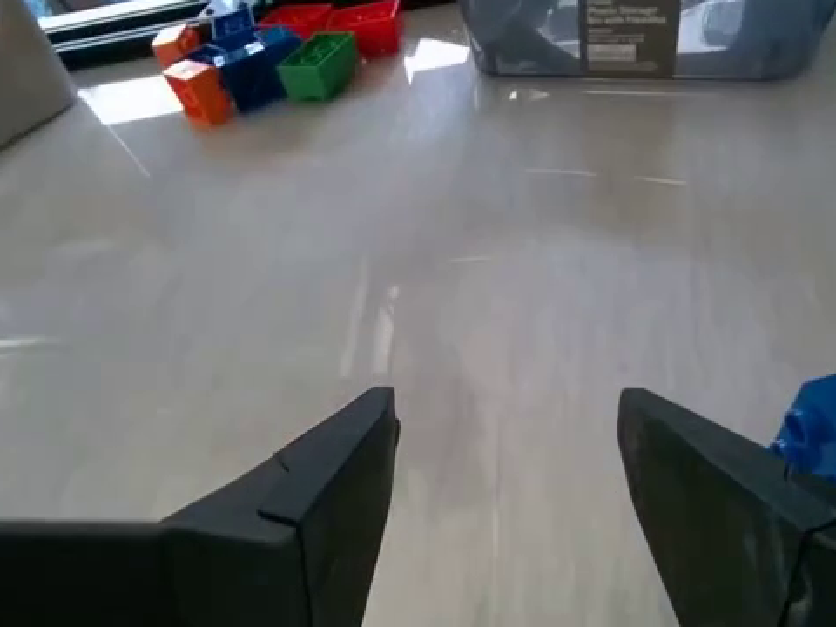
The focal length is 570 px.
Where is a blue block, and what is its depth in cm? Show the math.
Pixel: (248, 68)
Edge pixels: (225, 87), (274, 68)
Apparent span = √((274 - 225)² + (87 - 68)²) = 53 px
Actual span ≈ 3.3 cm
Distance from the camera = focal length × actual span / apparent span = 570 × 3.3 / 53 = 35.5 cm
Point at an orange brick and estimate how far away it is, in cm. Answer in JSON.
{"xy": [178, 37], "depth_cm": 40.0}
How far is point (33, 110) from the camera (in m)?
0.41
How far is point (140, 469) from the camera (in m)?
0.20
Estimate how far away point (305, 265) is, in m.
0.25
